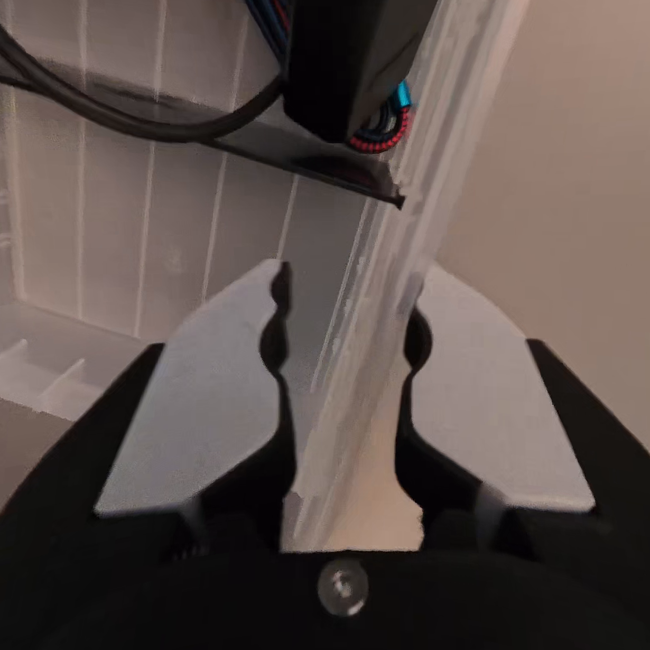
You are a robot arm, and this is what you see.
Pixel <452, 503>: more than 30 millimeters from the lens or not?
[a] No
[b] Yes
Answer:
b
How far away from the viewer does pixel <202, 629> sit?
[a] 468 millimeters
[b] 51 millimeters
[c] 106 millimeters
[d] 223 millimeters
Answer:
b
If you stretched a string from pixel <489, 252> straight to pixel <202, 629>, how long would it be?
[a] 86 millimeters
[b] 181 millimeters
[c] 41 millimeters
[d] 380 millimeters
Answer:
b
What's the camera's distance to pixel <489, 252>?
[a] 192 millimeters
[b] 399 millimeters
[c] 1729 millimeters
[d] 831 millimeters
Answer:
a
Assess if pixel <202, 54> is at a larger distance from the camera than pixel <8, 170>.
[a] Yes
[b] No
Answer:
b
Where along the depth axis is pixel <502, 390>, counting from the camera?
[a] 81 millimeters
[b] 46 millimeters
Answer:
a
